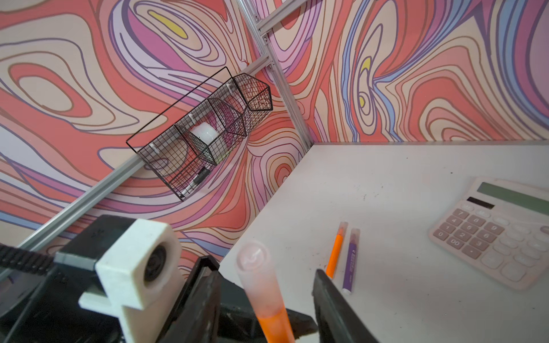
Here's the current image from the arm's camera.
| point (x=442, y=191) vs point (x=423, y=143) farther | Point (x=423, y=143) |
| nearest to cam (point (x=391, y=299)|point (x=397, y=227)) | Point (x=391, y=299) |
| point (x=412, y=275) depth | 34 centimetres |
